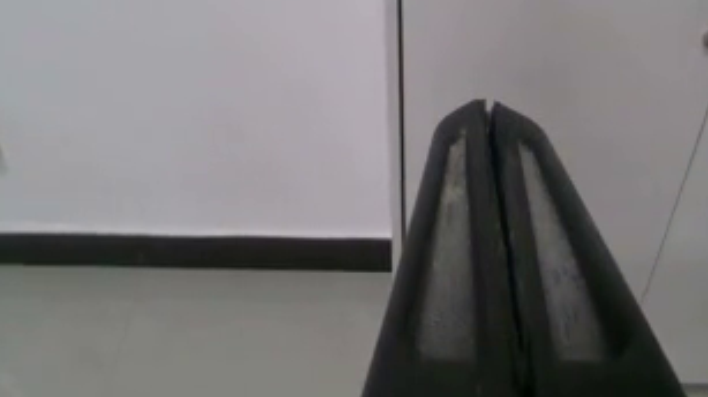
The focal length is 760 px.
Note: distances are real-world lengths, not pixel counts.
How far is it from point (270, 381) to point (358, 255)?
220mm

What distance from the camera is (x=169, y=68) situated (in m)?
0.91

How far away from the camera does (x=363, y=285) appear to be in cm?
114.1

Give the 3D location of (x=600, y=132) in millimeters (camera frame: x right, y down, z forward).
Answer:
(197, -52, 582)

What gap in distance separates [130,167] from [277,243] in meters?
0.23

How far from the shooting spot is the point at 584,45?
52.1cm

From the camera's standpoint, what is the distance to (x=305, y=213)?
1.08 meters

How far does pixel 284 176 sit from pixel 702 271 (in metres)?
0.55

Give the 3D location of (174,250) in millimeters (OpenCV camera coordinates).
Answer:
(-262, 76, 1143)

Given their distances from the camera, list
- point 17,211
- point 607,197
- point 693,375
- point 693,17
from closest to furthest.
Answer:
point 693,17
point 607,197
point 693,375
point 17,211

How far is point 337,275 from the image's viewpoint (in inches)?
45.49

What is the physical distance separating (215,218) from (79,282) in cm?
24.4

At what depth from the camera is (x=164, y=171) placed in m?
1.04

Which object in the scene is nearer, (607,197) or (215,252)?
(607,197)

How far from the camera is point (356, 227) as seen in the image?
3.609 feet

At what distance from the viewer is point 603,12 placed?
50.0 centimetres

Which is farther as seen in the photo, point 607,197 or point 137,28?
point 137,28

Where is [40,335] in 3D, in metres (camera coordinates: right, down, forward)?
(-0.441, 0.193, 1.118)

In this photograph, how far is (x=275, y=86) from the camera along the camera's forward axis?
91.8 centimetres

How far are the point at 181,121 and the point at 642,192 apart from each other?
58.6 centimetres

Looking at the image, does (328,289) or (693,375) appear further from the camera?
(328,289)

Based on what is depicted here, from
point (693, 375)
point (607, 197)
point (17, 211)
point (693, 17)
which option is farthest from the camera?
point (17, 211)
